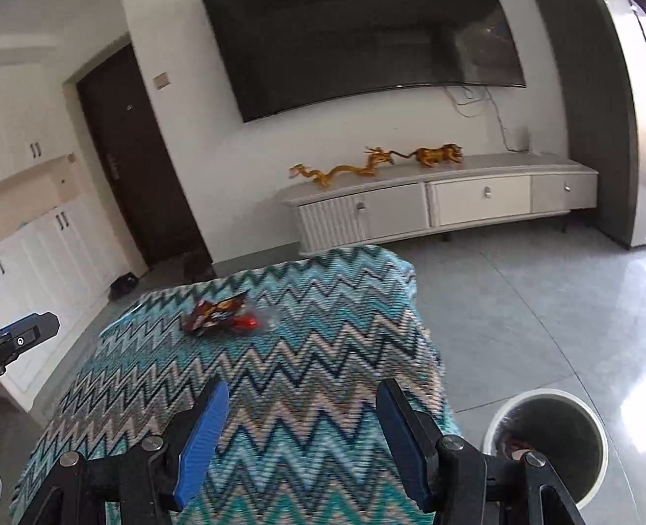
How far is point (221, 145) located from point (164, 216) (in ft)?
3.764

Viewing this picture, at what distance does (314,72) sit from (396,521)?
1.577 m

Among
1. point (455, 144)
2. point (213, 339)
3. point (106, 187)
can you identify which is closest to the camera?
point (213, 339)

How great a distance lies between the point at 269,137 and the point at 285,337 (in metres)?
1.303

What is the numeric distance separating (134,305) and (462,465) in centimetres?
72.9

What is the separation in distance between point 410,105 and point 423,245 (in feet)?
2.461

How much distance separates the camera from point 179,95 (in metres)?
1.331

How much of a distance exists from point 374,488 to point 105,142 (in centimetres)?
288.4

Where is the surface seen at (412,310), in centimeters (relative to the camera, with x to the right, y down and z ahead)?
(12.5, 6.4, 40.1)

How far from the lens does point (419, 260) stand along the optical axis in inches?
55.98

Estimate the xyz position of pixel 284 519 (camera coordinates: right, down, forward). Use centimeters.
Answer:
(-2.8, 20.5, 17.6)

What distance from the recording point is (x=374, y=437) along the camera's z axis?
23.3 cm

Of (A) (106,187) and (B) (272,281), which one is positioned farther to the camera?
(A) (106,187)

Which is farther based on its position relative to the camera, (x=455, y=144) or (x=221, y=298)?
(x=455, y=144)

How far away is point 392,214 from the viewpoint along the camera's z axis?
4.452 feet

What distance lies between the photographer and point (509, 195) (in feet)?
4.251

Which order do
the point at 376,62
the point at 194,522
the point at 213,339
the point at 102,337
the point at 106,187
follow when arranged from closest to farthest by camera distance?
the point at 194,522, the point at 213,339, the point at 102,337, the point at 376,62, the point at 106,187

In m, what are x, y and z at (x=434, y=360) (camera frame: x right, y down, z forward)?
(0.131, 0.109, 0.318)

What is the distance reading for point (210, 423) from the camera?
0.086m

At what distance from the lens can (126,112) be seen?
1.867 m

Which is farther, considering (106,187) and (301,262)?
(106,187)

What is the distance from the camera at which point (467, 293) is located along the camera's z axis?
111.7 centimetres

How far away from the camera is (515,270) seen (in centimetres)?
117.0
